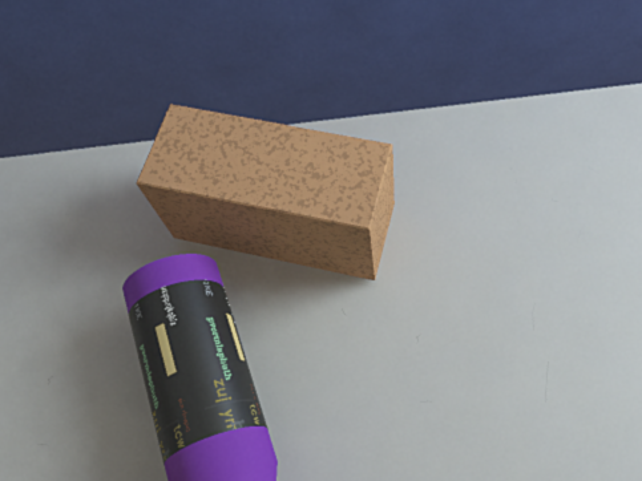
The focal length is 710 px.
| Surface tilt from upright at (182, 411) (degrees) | 76 |
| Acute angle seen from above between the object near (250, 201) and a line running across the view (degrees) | 15 |
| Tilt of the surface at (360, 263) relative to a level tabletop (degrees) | 90 |
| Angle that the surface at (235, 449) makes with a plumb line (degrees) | 62 |
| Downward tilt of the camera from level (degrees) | 65 |
